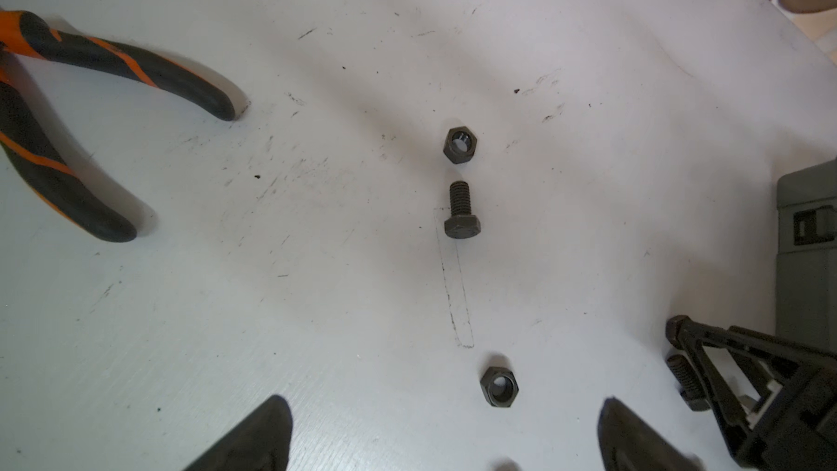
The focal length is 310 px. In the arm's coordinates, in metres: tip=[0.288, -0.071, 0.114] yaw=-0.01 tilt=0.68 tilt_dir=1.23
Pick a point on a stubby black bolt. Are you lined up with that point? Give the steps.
Stubby black bolt: pixel (463, 224)
Where the gripper would land if lowered straight down: (398, 357)
Offset right in the image ≈ 0.036 m
Offset up in the image ≈ 0.077 m
Image right, in the arm's axes = (cos(yaw), sin(yaw)) = (cos(-0.01), sin(-0.01)) = (1.000, -0.010)
Image up, in the arm's axes = (-sin(yaw), cos(yaw)) = (0.010, 1.000)
Move = offset right · image right + offset up · image up = 0.036 · (1.000, -0.010) + 0.077 · (0.010, 1.000) = (0.037, 0.077) m
Goal = tip + move = (0.288, -0.071) + (0.037, 0.077) = (0.325, 0.006) m
Distance to move = √(0.037² + 0.077²) = 0.085 m
Lined up (within 0.02 m)? 0.085 ≥ 0.02, so no
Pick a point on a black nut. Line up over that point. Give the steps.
Black nut: pixel (497, 381)
Where the gripper would land if lowered straight down: (398, 357)
Offset right in the image ≈ 0.064 m
Offset up in the image ≈ -0.015 m
Image right, in the arm's axes = (cos(yaw), sin(yaw)) = (cos(-0.01), sin(-0.01)) = (1.000, -0.010)
Image up, in the arm's axes = (-sin(yaw), cos(yaw)) = (0.010, 1.000)
Move = offset right · image right + offset up · image up = 0.064 · (1.000, -0.010) + (-0.015) · (0.010, 1.000) = (0.064, -0.016) m
Goal = tip + move = (0.288, -0.071) + (0.064, -0.016) = (0.352, -0.087) m
Distance to move = √(0.064² + (-0.016)²) = 0.066 m
Lined up before moving (within 0.02 m)? 0.066 ≥ 0.02, so no
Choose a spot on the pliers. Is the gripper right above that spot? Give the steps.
Pliers: pixel (94, 53)
Where the gripper would land if lowered straight down: (398, 357)
Offset right in the image ≈ -0.166 m
Offset up in the image ≈ 0.155 m
Image right, in the arm's axes = (cos(yaw), sin(yaw)) = (cos(-0.01), sin(-0.01)) = (1.000, -0.010)
Image up, in the arm's axes = (-sin(yaw), cos(yaw)) = (0.010, 1.000)
Move = offset right · image right + offset up · image up = -0.166 · (1.000, -0.010) + 0.155 · (0.010, 1.000) = (-0.164, 0.157) m
Goal = tip + move = (0.288, -0.071) + (-0.164, 0.157) = (0.124, 0.086) m
Distance to move = √((-0.164)² + 0.157²) = 0.227 m
Lined up (within 0.02 m)? 0.227 ≥ 0.02, so no
